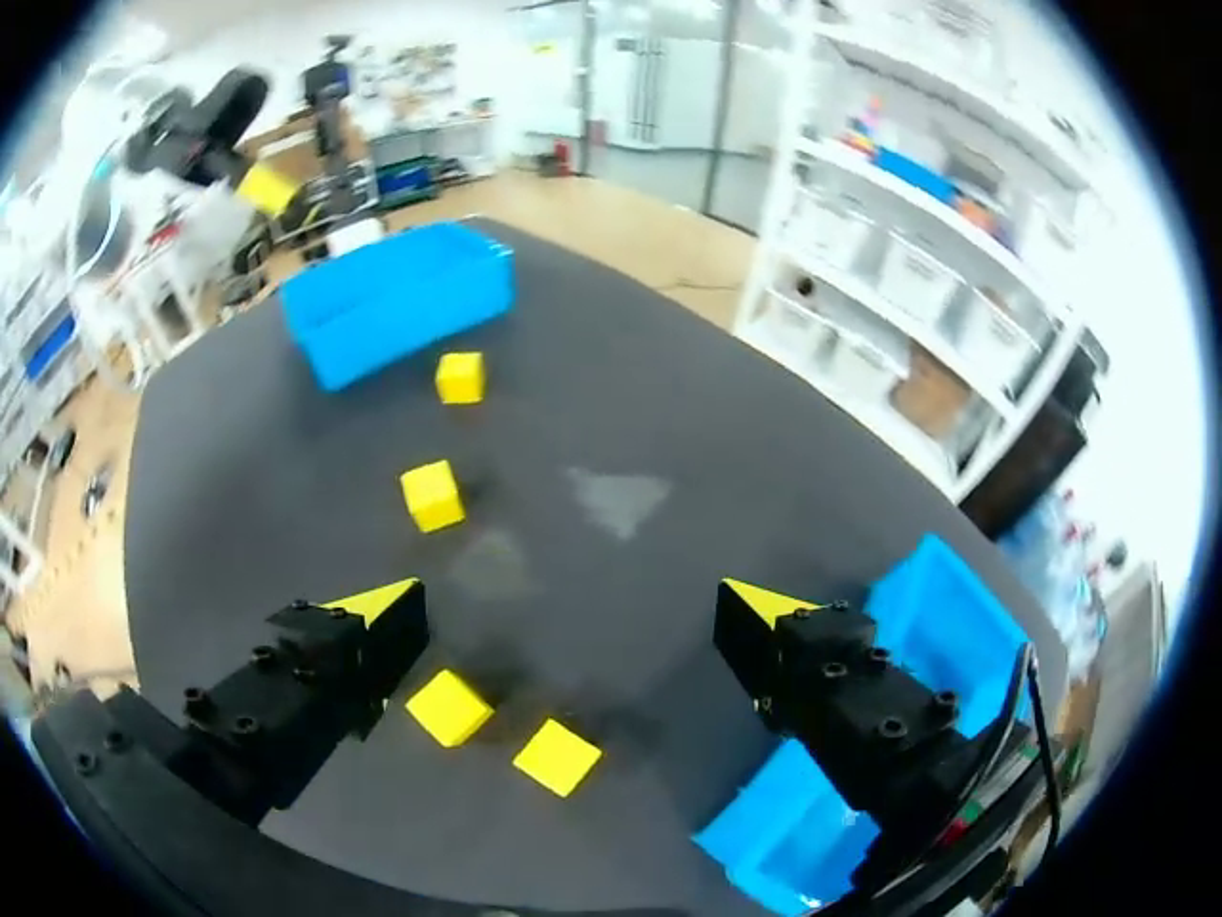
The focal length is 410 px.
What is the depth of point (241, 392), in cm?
32.2
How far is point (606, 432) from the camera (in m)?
0.32
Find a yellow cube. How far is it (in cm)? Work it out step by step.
Pixel: (457, 377)
Edges: (461, 352), (461, 404)
Size in the image = 404 - 352 = 52 px
Physical size ~ 4.3 cm
Distance = focal length * physical size / size in the image = 410 * 4.3 / 52 = 33.9 cm
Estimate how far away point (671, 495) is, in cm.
28.2
